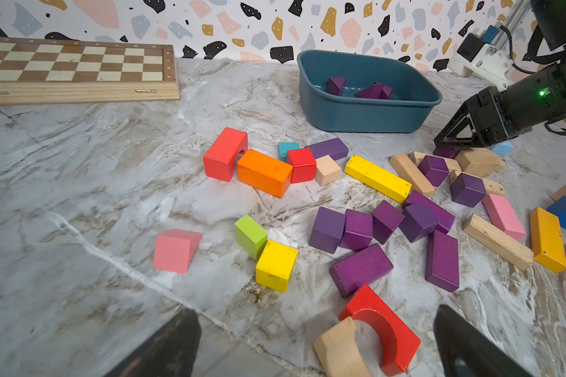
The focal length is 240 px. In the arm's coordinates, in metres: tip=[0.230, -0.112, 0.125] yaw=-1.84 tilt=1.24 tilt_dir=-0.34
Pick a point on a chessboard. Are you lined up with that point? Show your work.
Chessboard: pixel (76, 67)
Where the gripper would land if lowered straight down: (287, 368)
Offset right in the picture ≈ -0.305 m
Offset up in the picture ≈ 0.287 m
Picture right, in the arm's axes = (cos(yaw), sin(yaw)) = (cos(-1.84), sin(-1.84)) = (-0.266, -0.964)
Picture up, in the arm's axes = (-sin(yaw), cos(yaw)) = (0.964, -0.266)
Move = offset right × picture right + offset up × picture up = -0.305 × (-0.266, -0.964) + 0.287 × (0.964, -0.266) = (0.358, 0.218) m
Target = tip + move = (0.230, -0.112) + (0.358, 0.218) = (0.588, 0.106) m
Distance to move = √(0.358² + 0.218²) = 0.419 m
Lined up (within 0.02 m)? 0.419 ≥ 0.02, so no
